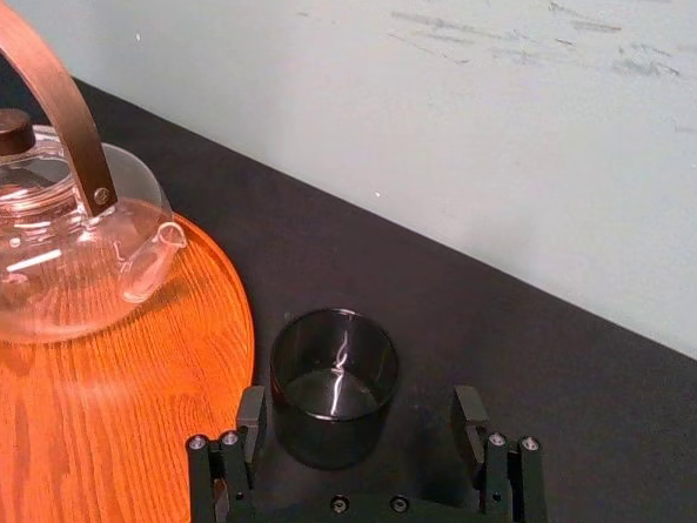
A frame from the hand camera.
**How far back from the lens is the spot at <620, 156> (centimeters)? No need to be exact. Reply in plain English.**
In camera coordinates, the spot at <620, 156> has a depth of 28 centimeters.

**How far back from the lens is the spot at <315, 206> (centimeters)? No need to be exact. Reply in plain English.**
In camera coordinates, the spot at <315, 206> has a depth of 42 centimeters.

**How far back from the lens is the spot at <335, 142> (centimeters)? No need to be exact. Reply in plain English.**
In camera coordinates, the spot at <335, 142> has a depth of 40 centimeters.

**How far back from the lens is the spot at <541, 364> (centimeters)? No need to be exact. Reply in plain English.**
In camera coordinates, the spot at <541, 364> has a depth of 31 centimeters.

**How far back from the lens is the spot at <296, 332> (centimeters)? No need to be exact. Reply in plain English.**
In camera coordinates, the spot at <296, 332> has a depth of 25 centimeters.

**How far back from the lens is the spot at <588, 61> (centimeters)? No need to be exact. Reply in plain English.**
In camera coordinates, the spot at <588, 61> has a depth of 27 centimeters.

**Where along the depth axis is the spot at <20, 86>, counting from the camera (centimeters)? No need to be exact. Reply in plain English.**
From the viewpoint of this photo, the spot at <20, 86> is 54 centimeters away.

